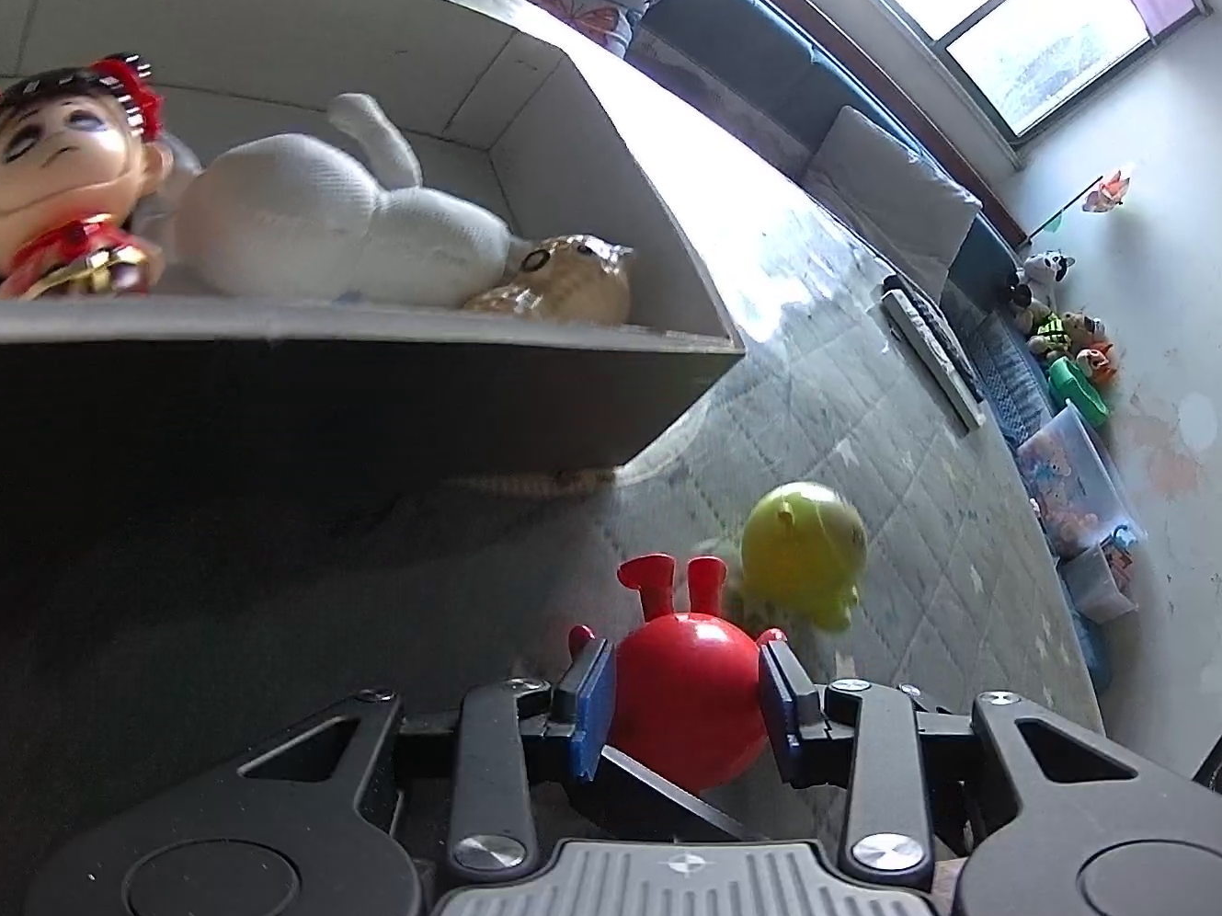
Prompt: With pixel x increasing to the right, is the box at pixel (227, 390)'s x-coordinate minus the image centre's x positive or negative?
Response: Negative

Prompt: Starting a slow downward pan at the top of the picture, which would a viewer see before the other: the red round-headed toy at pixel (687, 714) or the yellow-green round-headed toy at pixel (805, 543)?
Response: The yellow-green round-headed toy

